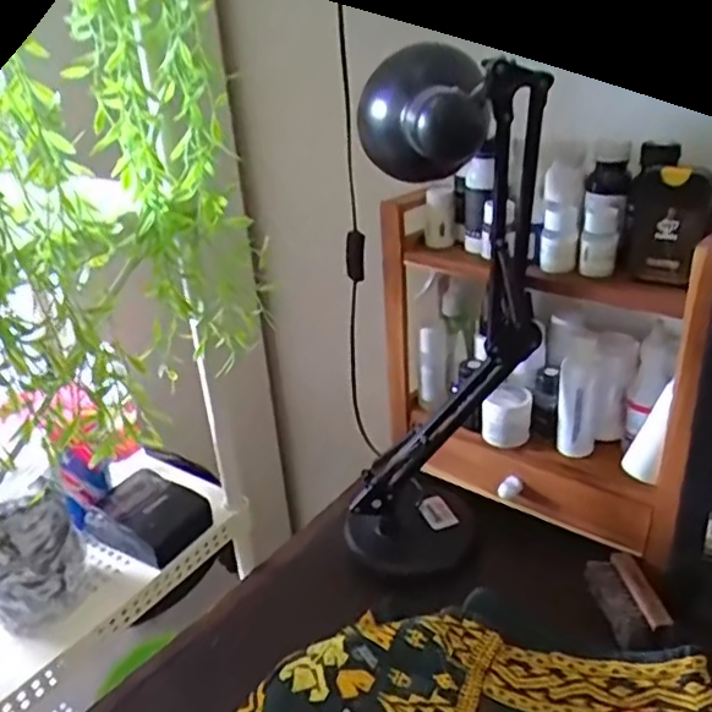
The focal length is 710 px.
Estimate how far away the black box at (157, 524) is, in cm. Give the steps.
Edge pixels: (105, 495), (195, 540)
True size across the line of sight ≈ 9.7 cm
Size in pixels = √((195 − 105)² + (540 − 495)²) = 101 px
Distance from the camera = focal length × true size ÷ size in pixels = 710 × 9.7 ÷ 101 = 68.2 cm
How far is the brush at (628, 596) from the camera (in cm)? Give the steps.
Edge pixels: (610, 555), (658, 648)
True size across the line of sight ≈ 9.6 cm
Size in pixels = √((658 − 610)² + (648 − 555)²) = 105 px
Distance from the camera = focal length × true size ÷ size in pixels = 710 × 9.6 ÷ 105 = 64.9 cm
